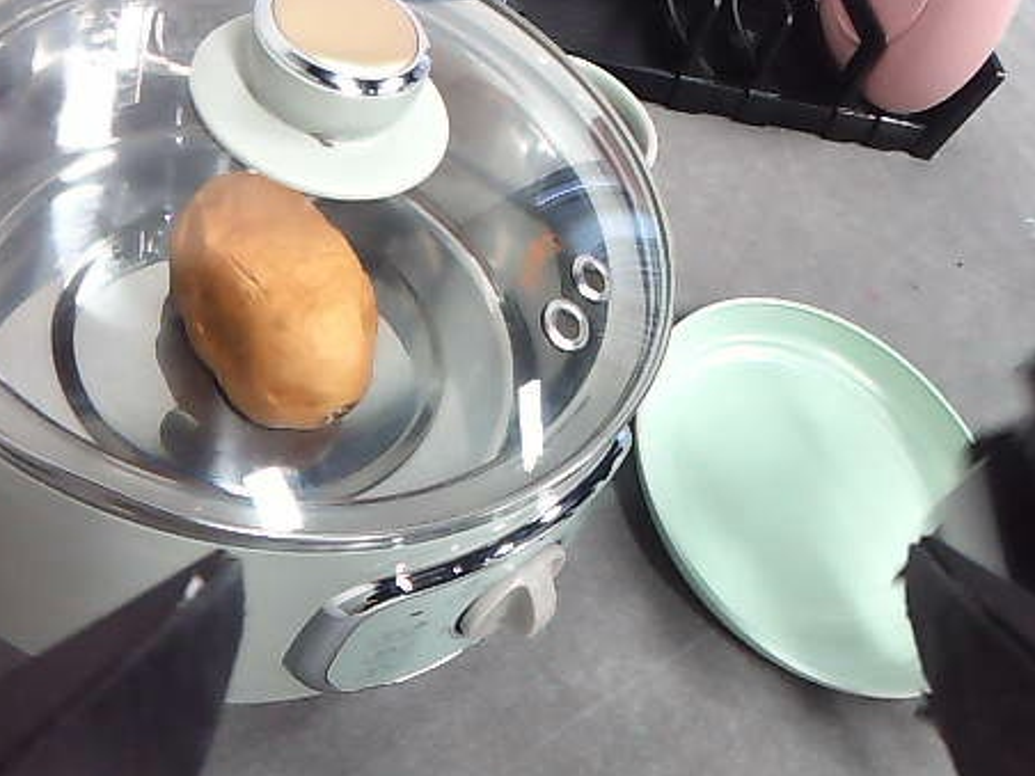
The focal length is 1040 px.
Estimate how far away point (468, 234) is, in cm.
43.7
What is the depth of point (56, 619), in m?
0.29
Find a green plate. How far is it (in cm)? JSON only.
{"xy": [802, 454], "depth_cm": 52.3}
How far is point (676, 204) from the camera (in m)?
0.60
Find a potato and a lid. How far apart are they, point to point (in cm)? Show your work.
Potato: at (269, 282), depth ≈ 33.2 cm
Lid: at (24, 145), depth ≈ 33.9 cm
Offset across the image ≈ 9.3 cm
Depth offset = 33.9 − 33.2 = 0.7 cm
Straight-line distance = √(offset across the image² + depth offset²) = √(9.3² + 0.7²) = 9.3 cm
